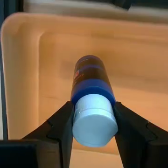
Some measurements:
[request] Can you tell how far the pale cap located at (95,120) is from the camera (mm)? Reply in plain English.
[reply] The pale cap located at (95,120) lies at roughly 81 millimetres from the camera.
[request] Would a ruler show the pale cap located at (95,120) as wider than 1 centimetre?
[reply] Yes
